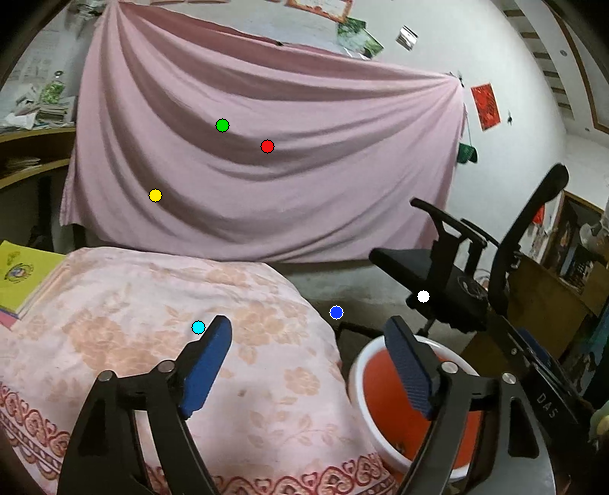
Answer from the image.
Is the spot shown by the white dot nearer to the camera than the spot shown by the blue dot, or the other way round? That's the spot shown by the white dot.
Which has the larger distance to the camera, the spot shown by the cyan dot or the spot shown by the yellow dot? It's the spot shown by the yellow dot.
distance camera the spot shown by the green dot Roughly 720 mm from the viewpoint.
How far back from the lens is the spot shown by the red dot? Around 808 mm.
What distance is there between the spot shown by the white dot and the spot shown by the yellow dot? Around 982 mm.
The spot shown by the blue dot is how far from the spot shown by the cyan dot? Somewhere around 1106 mm.
